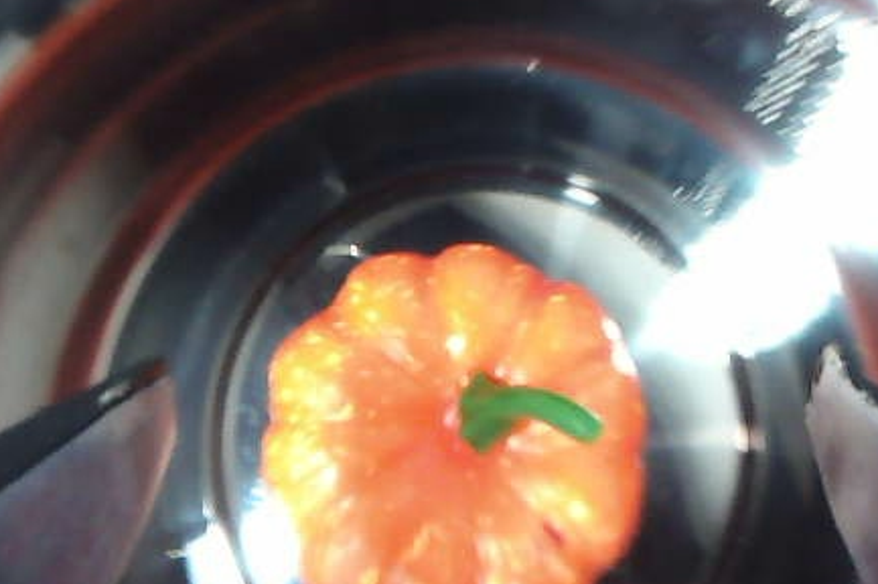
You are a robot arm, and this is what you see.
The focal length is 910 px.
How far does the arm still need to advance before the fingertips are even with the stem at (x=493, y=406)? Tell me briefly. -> Looking down the gripper's axis, the fingertips are behind the stem at (x=493, y=406) by 2.6 centimetres.
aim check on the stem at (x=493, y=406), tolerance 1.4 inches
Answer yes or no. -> Yes
